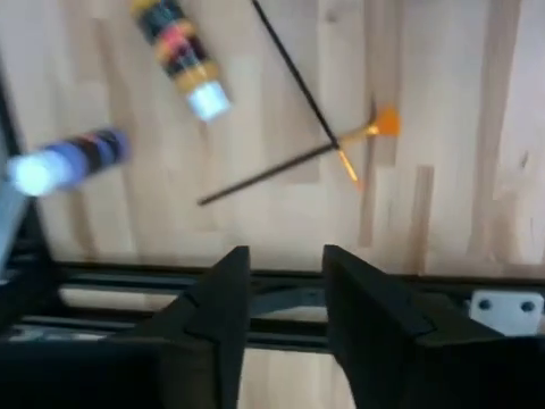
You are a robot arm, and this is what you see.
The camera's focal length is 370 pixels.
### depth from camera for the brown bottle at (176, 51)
25.5 centimetres

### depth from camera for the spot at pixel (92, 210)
34.7 centimetres

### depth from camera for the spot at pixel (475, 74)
26.1 centimetres

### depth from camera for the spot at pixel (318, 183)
30.4 centimetres

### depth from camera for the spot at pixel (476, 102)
26.7 centimetres

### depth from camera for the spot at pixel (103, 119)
31.4 centimetres

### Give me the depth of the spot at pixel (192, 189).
32.3 centimetres

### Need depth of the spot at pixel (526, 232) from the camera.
29.3 centimetres

